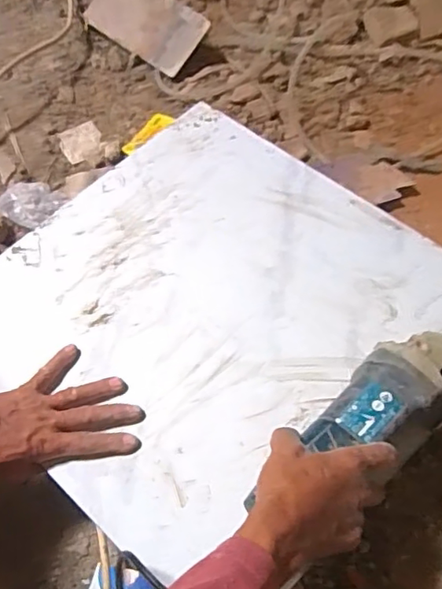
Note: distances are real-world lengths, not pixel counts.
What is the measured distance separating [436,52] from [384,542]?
848mm

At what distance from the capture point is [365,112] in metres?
1.066

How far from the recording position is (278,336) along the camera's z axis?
63.6 cm

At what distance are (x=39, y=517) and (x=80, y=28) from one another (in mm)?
912

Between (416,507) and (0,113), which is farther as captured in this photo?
(0,113)

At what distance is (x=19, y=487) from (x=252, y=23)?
3.252 ft

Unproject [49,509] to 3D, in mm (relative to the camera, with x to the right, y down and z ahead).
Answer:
(-198, 251, 596)

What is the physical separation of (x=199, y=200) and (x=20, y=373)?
0.312 m

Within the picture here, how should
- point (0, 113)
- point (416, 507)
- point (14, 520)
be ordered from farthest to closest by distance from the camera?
point (0, 113) → point (416, 507) → point (14, 520)

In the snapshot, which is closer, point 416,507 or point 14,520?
point 14,520

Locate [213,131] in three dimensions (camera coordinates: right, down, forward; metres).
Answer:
(-0.020, -0.204, 0.815)

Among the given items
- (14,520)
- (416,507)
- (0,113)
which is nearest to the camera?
(14,520)

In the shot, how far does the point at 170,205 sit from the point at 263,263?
14.5cm

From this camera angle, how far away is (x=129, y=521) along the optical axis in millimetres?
505

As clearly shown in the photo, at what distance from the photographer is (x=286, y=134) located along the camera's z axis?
40.33 inches

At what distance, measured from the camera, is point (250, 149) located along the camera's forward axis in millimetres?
799

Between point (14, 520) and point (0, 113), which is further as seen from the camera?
point (0, 113)

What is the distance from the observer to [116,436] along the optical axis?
0.542m

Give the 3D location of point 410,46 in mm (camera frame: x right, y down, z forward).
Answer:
(305, -401, 1140)

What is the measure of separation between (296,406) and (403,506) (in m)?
0.188

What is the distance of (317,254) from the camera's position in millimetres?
701

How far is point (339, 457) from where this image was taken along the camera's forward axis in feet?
1.498

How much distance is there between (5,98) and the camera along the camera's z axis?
1014 mm
